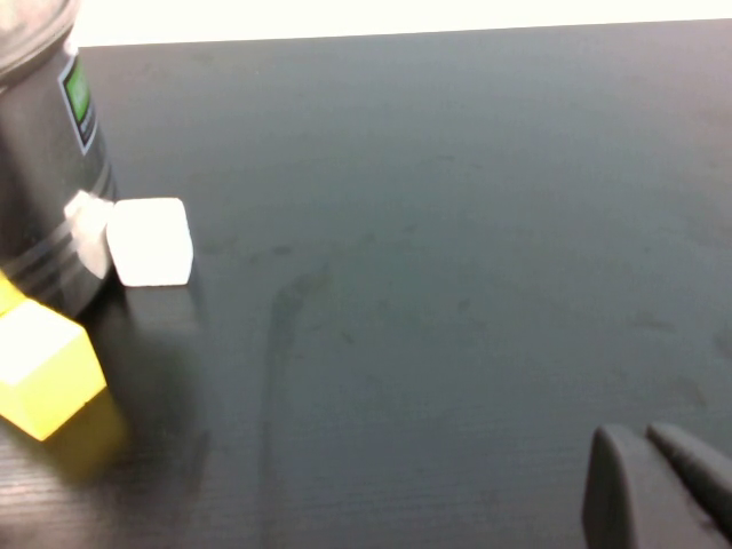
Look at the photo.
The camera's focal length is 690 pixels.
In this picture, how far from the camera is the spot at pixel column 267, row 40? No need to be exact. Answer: 0.56 m
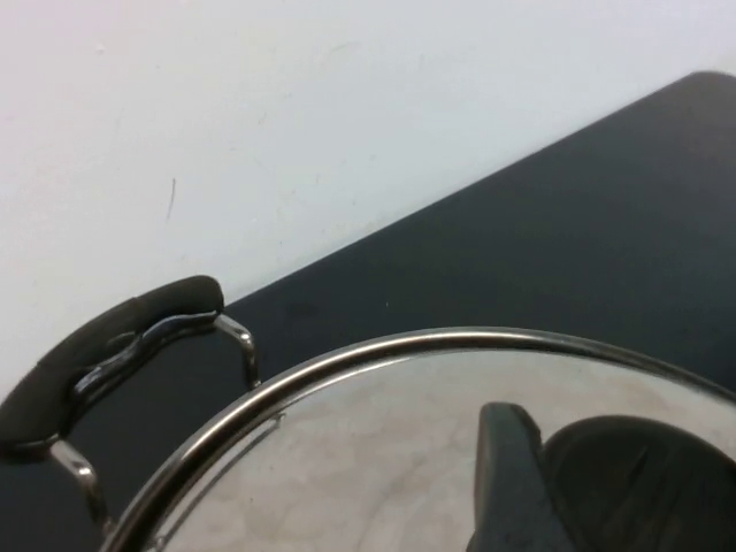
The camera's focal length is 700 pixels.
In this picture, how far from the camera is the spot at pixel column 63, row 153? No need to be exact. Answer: 0.36 m
